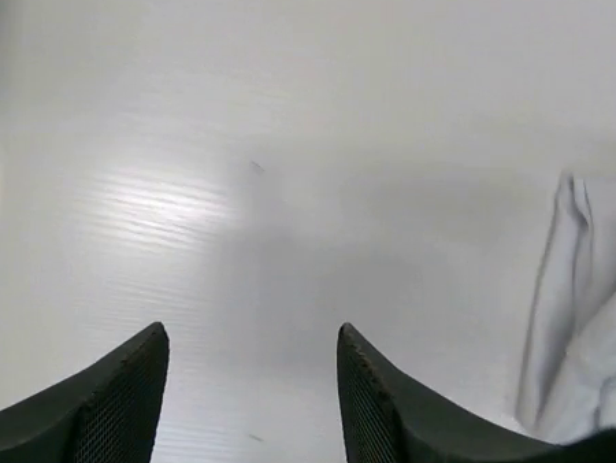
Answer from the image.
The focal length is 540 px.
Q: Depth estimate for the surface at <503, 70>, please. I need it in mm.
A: 349 mm
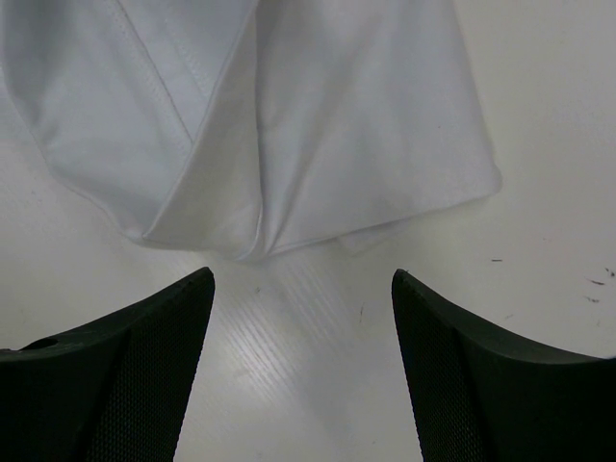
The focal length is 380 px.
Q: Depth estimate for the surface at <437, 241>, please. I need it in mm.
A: 246 mm
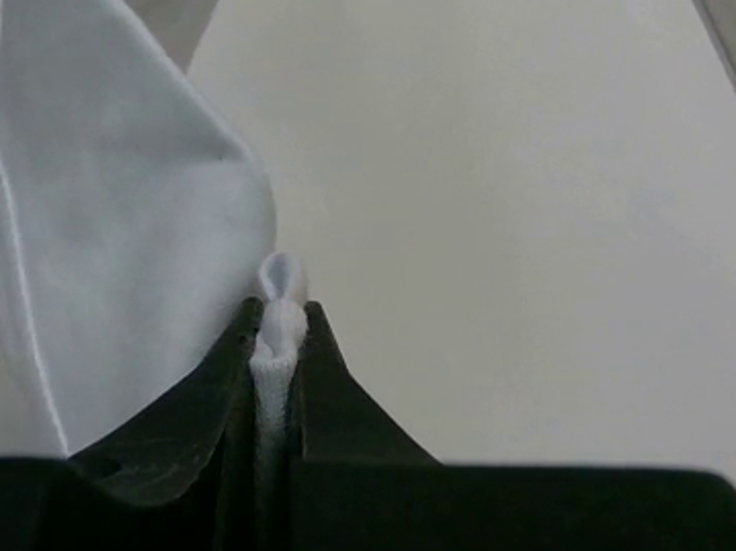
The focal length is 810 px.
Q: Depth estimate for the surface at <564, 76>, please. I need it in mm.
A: 686 mm
